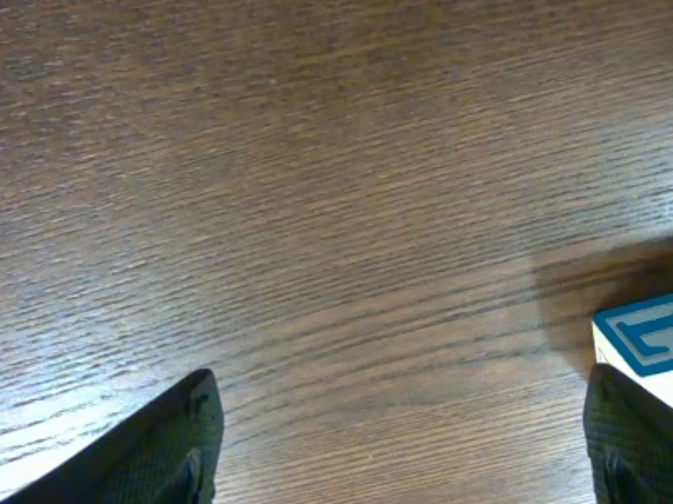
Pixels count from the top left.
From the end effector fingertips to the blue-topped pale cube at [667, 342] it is 86 mm.
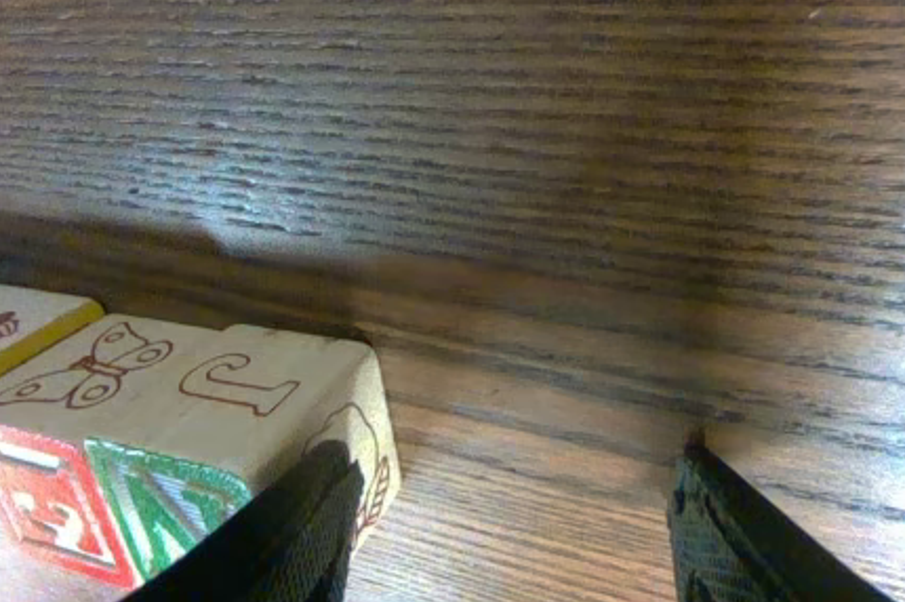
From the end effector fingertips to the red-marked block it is 70 mm.
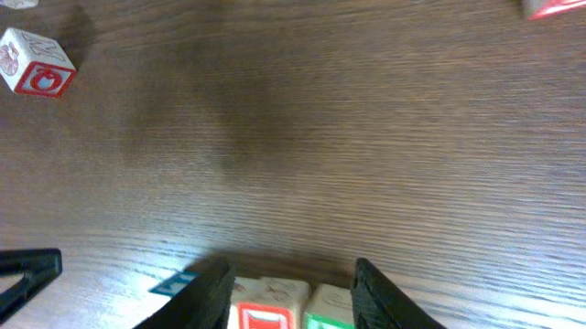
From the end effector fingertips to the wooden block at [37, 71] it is 228 mm.
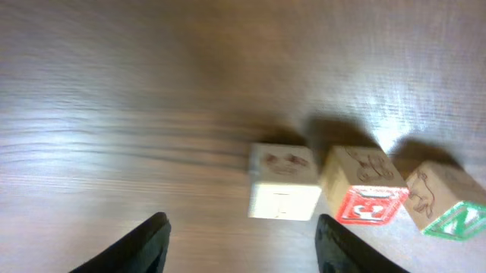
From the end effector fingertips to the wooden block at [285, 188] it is 33 mm.
